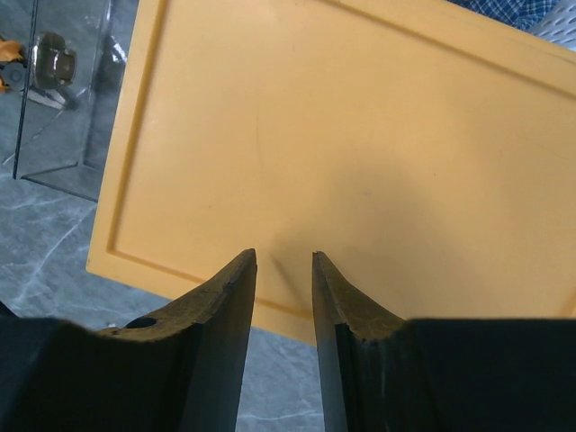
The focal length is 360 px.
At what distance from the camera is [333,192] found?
15.7cm

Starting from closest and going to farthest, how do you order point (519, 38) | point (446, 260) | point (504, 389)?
point (504, 389) → point (519, 38) → point (446, 260)

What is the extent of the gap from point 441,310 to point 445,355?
155 millimetres

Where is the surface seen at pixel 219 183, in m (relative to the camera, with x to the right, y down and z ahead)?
(-0.034, -0.014, 0.157)

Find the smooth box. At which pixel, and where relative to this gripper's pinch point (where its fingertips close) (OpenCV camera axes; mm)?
(342, 135), offset (25, -52, 1)

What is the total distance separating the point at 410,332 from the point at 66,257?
0.374m

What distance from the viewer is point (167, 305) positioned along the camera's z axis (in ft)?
0.291

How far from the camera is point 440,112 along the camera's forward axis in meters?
0.145

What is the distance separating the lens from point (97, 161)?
0.997 feet

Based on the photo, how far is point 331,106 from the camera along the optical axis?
0.480ft

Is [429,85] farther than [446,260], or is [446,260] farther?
[446,260]

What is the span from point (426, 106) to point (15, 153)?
1.096 ft

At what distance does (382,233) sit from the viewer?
16.2cm

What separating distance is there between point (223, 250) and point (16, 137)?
26.0 cm

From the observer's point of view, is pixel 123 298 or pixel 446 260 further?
pixel 123 298

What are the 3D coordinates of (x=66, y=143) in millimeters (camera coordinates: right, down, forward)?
(-196, -61, 300)

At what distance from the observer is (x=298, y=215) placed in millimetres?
161

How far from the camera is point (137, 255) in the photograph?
16.9 cm
